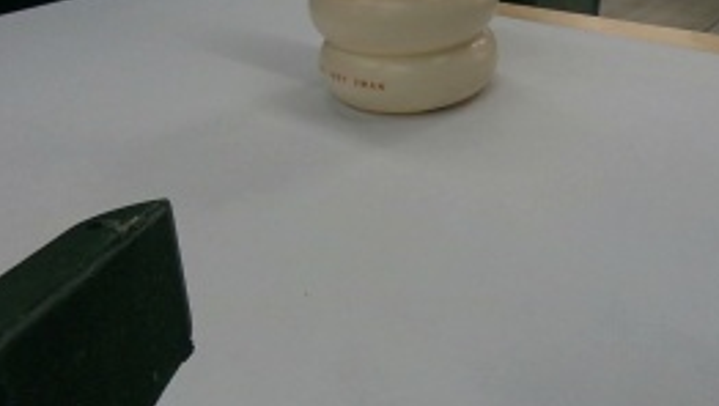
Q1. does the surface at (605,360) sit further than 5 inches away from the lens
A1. yep

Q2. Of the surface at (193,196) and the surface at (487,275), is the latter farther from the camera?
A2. nope

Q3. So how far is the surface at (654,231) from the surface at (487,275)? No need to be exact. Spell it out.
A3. three inches

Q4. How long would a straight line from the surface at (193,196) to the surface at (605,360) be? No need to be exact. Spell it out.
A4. eight inches

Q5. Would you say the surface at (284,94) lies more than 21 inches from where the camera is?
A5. nope

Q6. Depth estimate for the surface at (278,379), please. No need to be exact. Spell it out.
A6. seven inches

